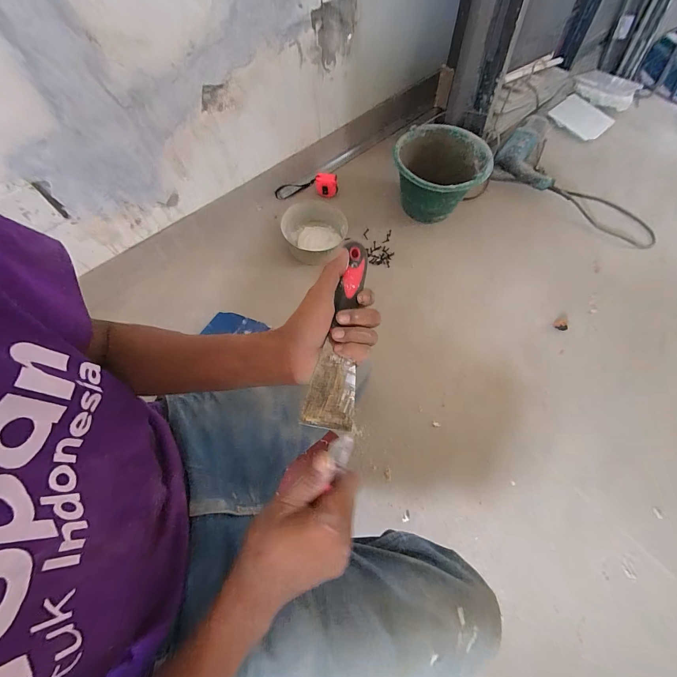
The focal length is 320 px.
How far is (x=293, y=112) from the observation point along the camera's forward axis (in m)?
0.873

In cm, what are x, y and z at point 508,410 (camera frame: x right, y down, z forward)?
(40.6, 17.1, 75.4)

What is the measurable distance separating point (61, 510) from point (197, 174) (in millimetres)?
785

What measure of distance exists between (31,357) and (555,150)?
1.549 metres

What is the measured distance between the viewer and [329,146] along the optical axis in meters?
1.053

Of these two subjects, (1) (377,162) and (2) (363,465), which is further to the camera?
(1) (377,162)

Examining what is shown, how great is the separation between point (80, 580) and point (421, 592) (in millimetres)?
356

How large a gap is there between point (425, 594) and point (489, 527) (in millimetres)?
343

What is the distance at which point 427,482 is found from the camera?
2.283 feet

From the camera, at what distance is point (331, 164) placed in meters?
1.098

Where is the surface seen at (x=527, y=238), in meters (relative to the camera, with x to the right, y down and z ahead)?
(0.557, -0.293, 0.928)

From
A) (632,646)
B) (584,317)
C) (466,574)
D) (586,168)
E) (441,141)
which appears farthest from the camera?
(586,168)

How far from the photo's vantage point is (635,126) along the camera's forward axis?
1193mm

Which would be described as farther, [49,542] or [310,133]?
[310,133]

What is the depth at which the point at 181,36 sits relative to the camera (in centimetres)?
59.1

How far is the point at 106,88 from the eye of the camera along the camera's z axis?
56.6 cm

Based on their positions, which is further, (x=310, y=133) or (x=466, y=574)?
(x=310, y=133)

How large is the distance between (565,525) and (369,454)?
42.6cm

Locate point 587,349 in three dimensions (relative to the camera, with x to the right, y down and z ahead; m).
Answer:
(0.647, 0.028, 0.819)

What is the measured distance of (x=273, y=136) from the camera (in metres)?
0.879

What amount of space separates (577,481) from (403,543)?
1.689 ft

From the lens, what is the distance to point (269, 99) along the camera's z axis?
31.30 inches

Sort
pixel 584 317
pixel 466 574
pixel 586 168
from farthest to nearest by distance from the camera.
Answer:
pixel 586 168, pixel 584 317, pixel 466 574
